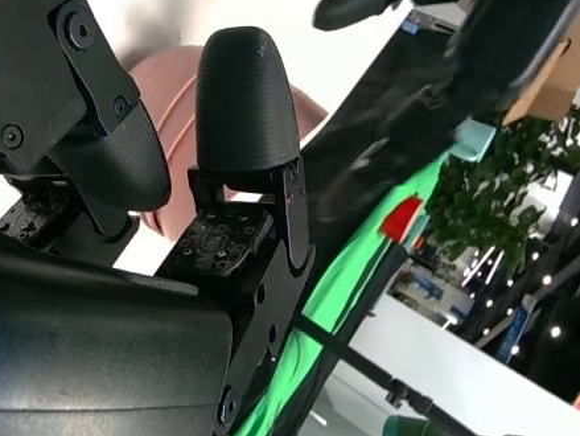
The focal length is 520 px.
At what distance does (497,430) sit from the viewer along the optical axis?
5.473ft

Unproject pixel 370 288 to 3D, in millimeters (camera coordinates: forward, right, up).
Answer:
(1268, 188, -166)

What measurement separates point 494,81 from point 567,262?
195.82 inches

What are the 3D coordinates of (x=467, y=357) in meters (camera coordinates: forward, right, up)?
(1.773, 0.572, -0.452)

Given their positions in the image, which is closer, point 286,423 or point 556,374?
point 286,423

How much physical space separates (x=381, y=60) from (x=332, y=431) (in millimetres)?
1285

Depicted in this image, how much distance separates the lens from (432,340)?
1787 mm

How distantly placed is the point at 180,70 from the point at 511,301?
5.07m

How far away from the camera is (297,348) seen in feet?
3.54

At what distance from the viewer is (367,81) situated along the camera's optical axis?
1.00 meters

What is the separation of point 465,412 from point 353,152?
1.11 meters

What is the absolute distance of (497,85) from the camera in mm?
244

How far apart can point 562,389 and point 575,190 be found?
1700mm

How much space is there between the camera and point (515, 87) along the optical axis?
0.24 meters

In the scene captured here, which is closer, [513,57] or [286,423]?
[513,57]

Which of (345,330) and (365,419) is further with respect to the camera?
(365,419)

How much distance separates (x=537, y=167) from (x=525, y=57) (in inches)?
137.60

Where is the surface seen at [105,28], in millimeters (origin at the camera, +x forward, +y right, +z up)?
(267, -99, 102)

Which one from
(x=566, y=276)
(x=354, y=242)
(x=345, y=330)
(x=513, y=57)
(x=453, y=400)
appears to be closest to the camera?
(x=513, y=57)

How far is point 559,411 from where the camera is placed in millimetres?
1721

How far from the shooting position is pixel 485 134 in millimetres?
1004

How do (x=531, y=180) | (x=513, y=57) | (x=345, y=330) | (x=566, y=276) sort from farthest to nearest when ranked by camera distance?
1. (x=566, y=276)
2. (x=531, y=180)
3. (x=345, y=330)
4. (x=513, y=57)

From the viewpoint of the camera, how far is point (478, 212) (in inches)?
133.59
